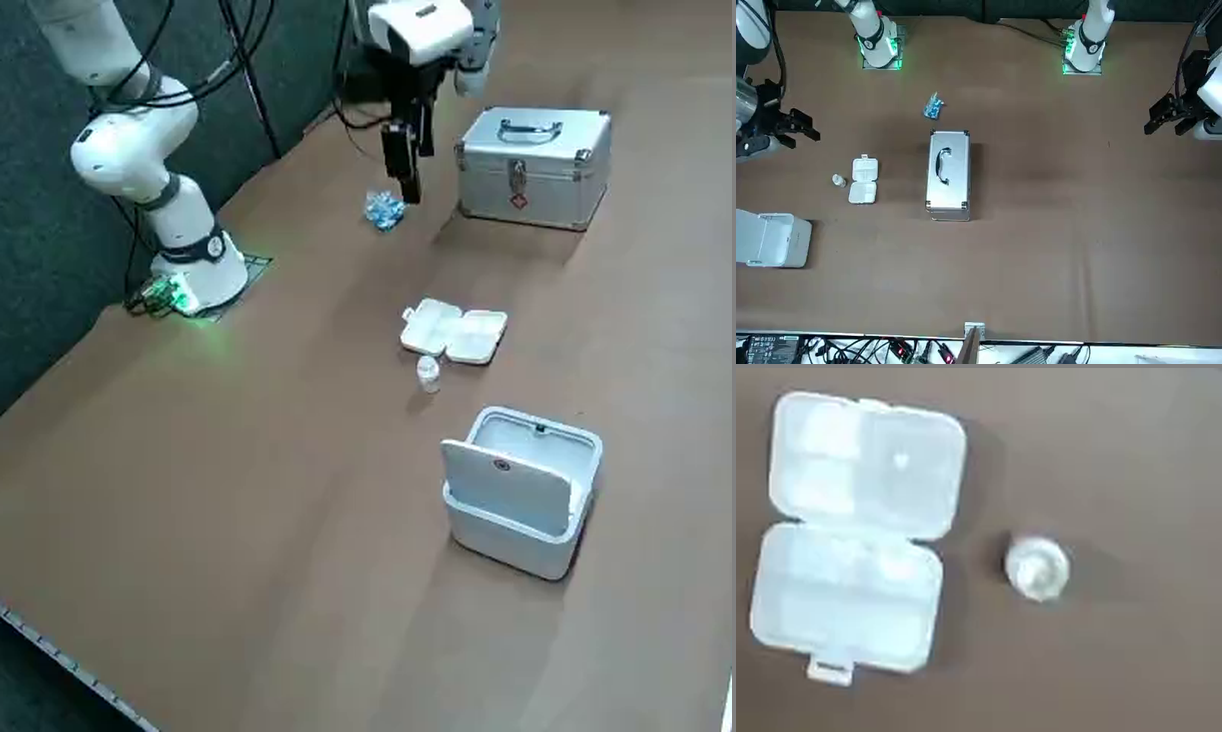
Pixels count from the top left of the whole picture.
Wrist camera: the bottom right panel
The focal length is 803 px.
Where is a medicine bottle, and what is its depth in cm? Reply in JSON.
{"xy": [1035, 567], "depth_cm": 43.4}
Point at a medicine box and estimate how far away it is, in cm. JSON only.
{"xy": [856, 532], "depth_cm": 47.5}
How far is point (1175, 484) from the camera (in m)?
0.460
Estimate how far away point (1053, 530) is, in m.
0.474
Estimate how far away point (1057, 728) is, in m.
0.500
